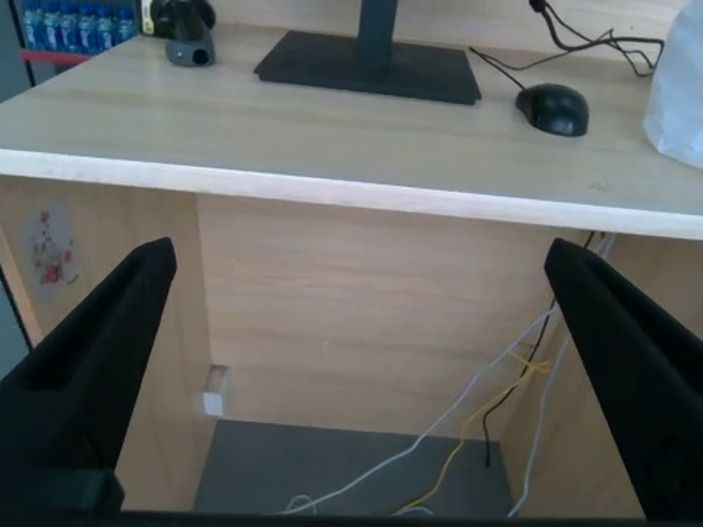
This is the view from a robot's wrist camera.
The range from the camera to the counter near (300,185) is 30.9 centimeters.
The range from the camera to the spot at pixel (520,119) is 44.8 centimeters.
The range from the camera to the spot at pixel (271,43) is 55.9 centimeters.
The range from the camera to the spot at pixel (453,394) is 107.4 centimeters.
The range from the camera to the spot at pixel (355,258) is 86.9 centimeters.
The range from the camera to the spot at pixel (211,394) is 99.0 centimeters.
